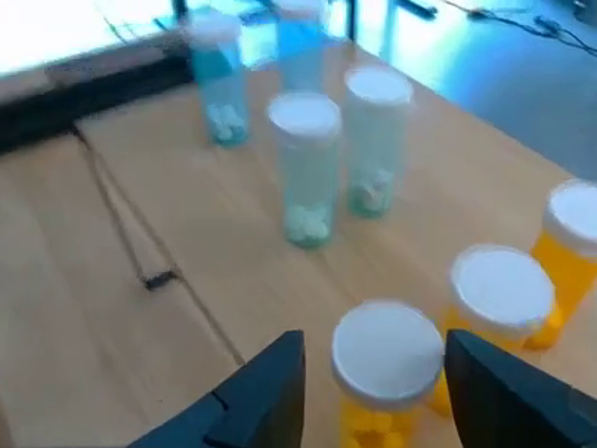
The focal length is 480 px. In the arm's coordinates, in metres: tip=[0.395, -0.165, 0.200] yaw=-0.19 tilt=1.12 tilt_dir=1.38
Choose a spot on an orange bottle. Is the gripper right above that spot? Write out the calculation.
Orange bottle: pixel (386, 388)
Where the gripper would land: (383, 355)
Error right in the picture ≈ 0.001 m
Error up in the picture ≈ -0.008 m
Picture right, in the arm's axes = (cos(yaw), sin(yaw)) = (cos(-0.19), sin(-0.19)) = (0.982, -0.189)
Picture up, in the arm's axes = (-sin(yaw), cos(yaw)) = (0.189, 0.982)
Move = error right * picture right + error up * picture up = 0.001 * (0.982, -0.189) + (-0.008) * (0.189, 0.982) = (-0.001, -0.008) m
Goal = tip + move = (0.395, -0.165) + (-0.001, -0.008) = (0.394, -0.173) m
Distance to move = sqrt((-0.001)^2 + (-0.008)^2) = 0.008 m
Lined up (within 0.02 m)? 0.008 < 0.02, so yes
